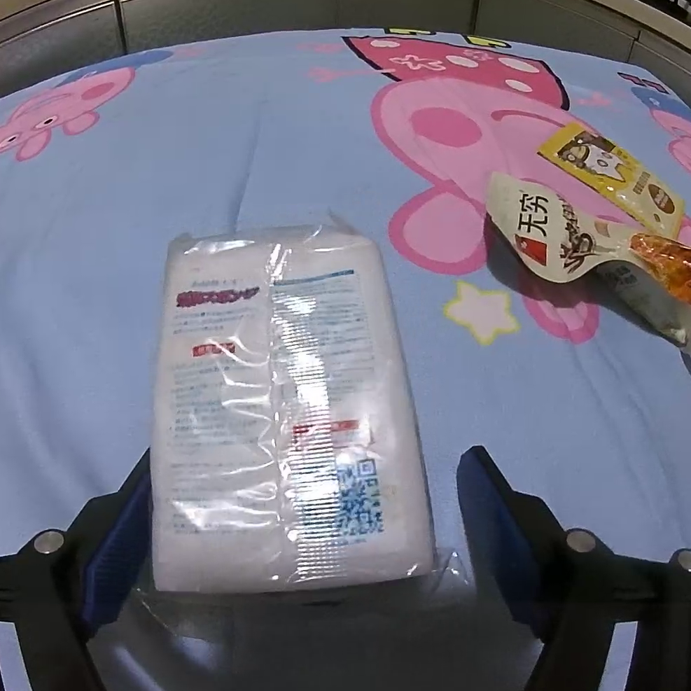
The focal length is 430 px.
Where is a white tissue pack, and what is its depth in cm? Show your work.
Pixel: (285, 412)
Endpoints: (152, 425), (410, 396)
Size in pixels = √((410 - 152)² + (425 - 396)²) = 260 px
Physical size ≈ 6.0 cm
Distance = focal length · physical size / size in pixels = 430 · 6.0 / 260 = 9.9 cm
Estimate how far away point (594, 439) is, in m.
0.121
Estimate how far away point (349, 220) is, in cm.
17.5
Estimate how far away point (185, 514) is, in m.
0.084
